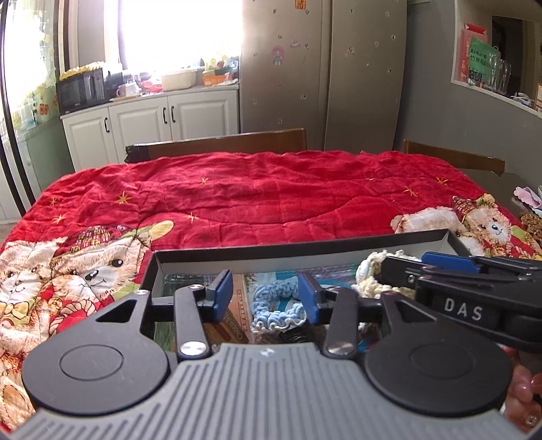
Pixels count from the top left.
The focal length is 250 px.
> What's the spatial distance between point (358, 108) and point (413, 108)?
[A] 0.35 meters [B] 3.68 meters [C] 0.77 meters [D] 1.68 meters
A
> Please estimate how far point (346, 256) lies from point (271, 130).
[A] 0.61 meters [B] 0.33 meters [C] 1.14 meters
C
> Find which of point (431, 223) and point (346, 256) lies farther from the camera.
[A] point (346, 256) [B] point (431, 223)
B
> How far does point (69, 109) lie from the point of view of this shot?
[A] 0.29 meters [B] 1.31 meters [C] 0.61 meters
B
> Estimate the distance from the camera to point (358, 108).
[A] 1.23 meters [B] 2.55 meters
A
> Which one is more in the foreground, point (161, 55) or point (271, 130)?
[A] point (161, 55) [B] point (271, 130)
B
